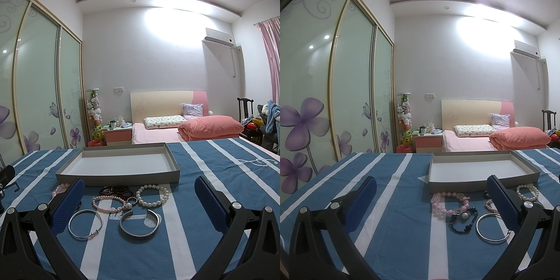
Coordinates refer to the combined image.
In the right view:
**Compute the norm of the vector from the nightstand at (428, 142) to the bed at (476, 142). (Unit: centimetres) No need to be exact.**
approx 78 cm

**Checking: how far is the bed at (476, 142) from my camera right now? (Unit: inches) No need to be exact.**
It's roughly 64 in from the lens.

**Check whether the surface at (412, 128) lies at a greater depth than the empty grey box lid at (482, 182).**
yep

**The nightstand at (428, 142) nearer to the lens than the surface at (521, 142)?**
nope

